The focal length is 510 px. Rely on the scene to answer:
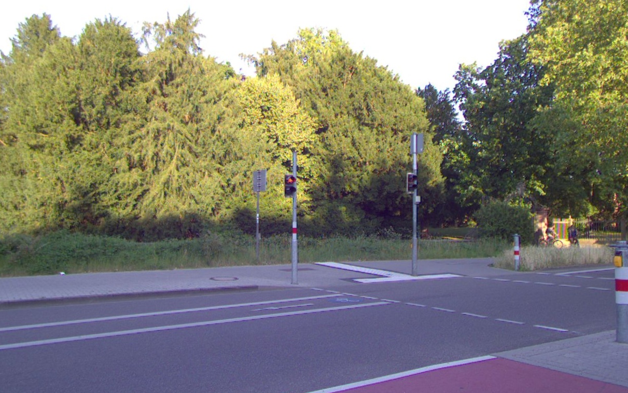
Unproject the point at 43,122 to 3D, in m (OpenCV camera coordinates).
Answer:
(-17.39, -4.58, 31.70)

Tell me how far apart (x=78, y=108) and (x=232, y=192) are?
11.6m

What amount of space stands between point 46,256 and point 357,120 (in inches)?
1198

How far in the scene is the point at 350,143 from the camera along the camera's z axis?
38.7 m

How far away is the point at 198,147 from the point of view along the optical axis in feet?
114

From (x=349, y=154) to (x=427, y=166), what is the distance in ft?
19.6

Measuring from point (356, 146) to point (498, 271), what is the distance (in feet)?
74.5

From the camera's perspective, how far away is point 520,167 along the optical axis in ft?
157

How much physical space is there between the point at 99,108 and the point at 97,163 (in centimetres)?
385

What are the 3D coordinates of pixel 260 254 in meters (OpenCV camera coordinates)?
(-2.01, 2.06, 18.90)

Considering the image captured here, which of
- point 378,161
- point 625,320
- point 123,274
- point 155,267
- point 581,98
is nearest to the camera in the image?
point 625,320

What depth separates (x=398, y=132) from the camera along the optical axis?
131 feet

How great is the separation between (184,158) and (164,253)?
62.3 ft

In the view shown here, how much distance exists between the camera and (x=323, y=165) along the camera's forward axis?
3873cm

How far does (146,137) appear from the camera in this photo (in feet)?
112

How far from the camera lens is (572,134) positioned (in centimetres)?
2751

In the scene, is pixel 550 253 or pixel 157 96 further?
pixel 157 96

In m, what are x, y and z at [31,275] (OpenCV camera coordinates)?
(-7.60, 2.03, 13.16)

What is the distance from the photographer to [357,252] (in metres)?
21.8

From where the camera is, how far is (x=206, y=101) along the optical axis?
33.5 m

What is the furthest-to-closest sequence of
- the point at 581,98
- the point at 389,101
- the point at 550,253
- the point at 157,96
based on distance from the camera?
the point at 389,101
the point at 157,96
the point at 581,98
the point at 550,253
